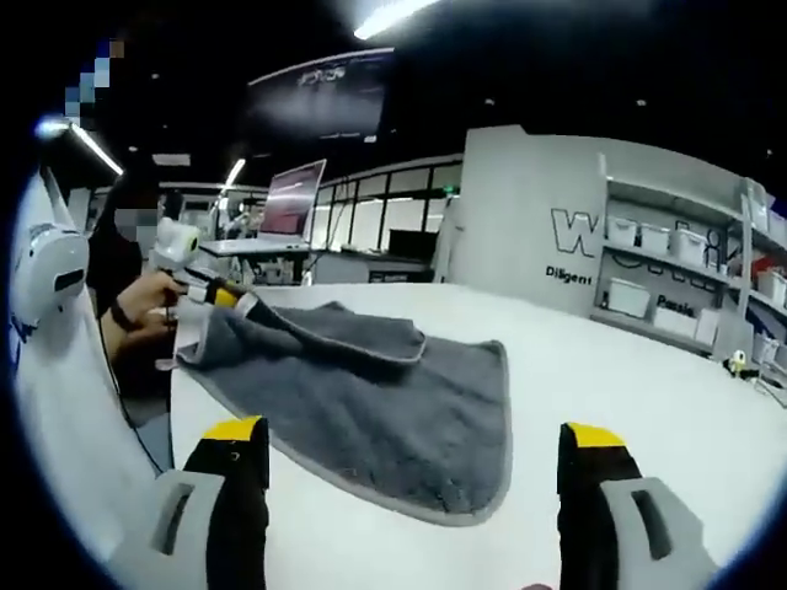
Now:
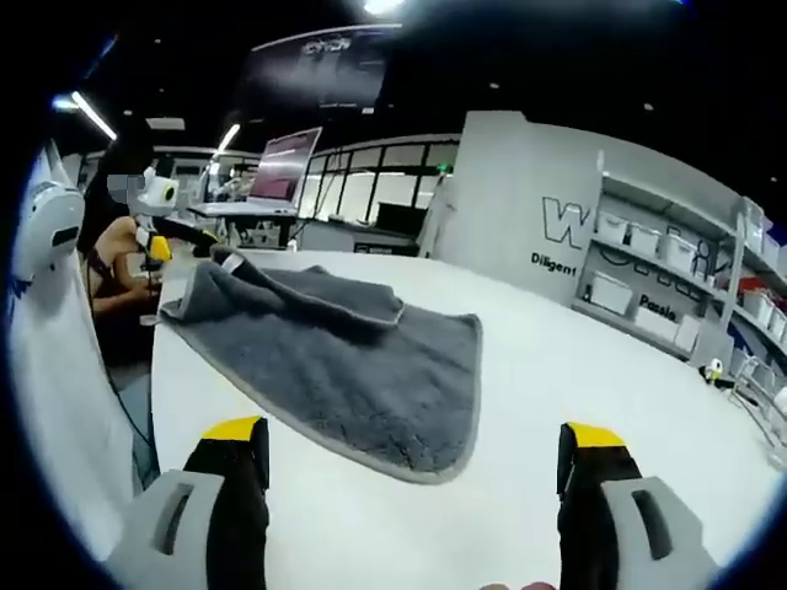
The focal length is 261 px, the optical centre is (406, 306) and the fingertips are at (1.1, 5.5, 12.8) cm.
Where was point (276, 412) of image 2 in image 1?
[300, 460]
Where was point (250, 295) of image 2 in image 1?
[266, 339]
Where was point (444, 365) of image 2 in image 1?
[470, 399]
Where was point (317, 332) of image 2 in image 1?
[338, 374]
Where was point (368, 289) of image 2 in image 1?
[387, 325]
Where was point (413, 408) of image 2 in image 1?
[441, 448]
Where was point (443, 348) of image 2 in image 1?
[468, 381]
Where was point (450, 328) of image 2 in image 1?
[474, 358]
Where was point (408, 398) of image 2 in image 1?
[435, 438]
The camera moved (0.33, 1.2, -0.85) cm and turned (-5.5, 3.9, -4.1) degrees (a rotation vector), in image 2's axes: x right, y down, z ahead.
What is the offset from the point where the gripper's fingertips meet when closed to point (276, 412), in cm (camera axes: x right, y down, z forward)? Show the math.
Same point in image 1: (300, 460)
Lens distortion: too large to triangulate
Estimated depth ~ 16.2 cm
Right of the camera ~ -9.6 cm
Down from the camera ~ 7.8 cm
From the fingertips = (right, down, depth) - fingertips = (-9.6, 7.8, 16.2) - (1.1, 5.5, 12.8) = (-10.7, 2.3, 3.4) cm
Is that point where the fingertips would close? no
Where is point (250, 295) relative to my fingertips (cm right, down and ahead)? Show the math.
Same point in image 1: (266, 339)
Lens distortion: too large to triangulate
Estimated depth ~ 27.5 cm
Right of the camera ~ -19.0 cm
Down from the camera ~ -1.3 cm
From the fingertips = (right, down, depth) - fingertips = (-19.0, -1.3, 27.5) - (1.1, 5.5, 12.8) = (-20.1, -6.8, 14.7) cm
Is that point where the fingertips would close? no
